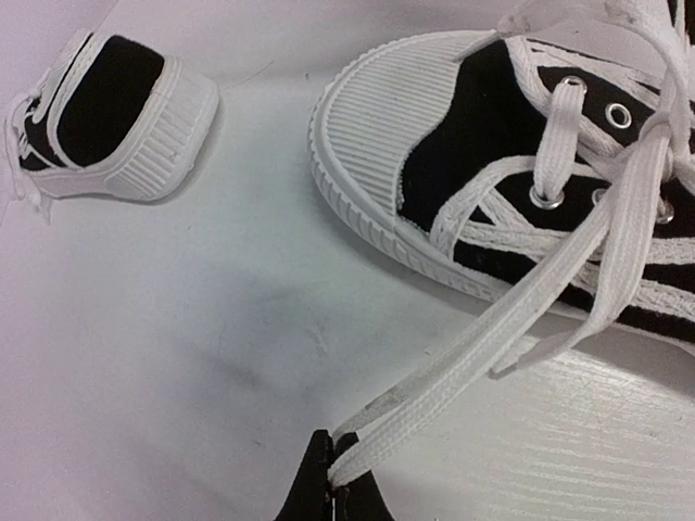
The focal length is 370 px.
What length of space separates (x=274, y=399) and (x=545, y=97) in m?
0.140

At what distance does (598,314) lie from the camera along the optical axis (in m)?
0.066

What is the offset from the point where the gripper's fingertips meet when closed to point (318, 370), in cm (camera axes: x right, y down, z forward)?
(-0.8, -0.8, 3.9)

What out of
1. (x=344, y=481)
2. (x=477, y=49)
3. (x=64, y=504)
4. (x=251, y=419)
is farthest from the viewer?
(x=64, y=504)

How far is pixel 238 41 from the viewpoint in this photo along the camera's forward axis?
20.0cm

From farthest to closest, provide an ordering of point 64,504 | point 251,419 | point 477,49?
point 64,504, point 251,419, point 477,49

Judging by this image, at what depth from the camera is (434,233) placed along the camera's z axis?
9.6cm

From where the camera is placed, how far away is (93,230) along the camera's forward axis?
20.1 centimetres

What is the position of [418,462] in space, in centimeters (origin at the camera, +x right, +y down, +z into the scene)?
(2.8, 7.3, 11.3)

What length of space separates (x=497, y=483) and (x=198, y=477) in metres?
0.125

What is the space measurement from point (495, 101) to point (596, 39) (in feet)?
0.343

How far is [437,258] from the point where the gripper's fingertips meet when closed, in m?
0.058

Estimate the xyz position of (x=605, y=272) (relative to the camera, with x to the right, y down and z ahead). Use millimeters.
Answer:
(56, 4, 64)

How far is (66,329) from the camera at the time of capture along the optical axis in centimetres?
19.1

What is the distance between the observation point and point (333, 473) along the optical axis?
0.228 ft

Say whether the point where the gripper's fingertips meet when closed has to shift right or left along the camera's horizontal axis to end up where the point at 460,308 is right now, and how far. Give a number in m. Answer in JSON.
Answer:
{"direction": "right", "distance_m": 0.042}

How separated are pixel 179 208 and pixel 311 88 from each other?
0.090 m

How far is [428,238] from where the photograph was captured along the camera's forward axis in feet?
0.325

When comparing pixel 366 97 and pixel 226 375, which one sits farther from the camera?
pixel 226 375

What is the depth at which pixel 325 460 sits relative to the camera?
0.074 m

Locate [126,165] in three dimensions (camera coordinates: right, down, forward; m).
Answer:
(-0.098, -0.041, 0.148)

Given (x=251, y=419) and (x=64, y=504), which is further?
(x=64, y=504)

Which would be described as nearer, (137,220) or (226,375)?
(226,375)

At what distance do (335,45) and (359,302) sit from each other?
0.435 feet

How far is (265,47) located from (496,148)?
0.160m

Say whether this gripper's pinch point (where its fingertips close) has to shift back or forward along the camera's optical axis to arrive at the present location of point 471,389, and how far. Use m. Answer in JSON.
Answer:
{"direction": "forward", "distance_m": 0.020}

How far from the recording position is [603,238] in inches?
2.56
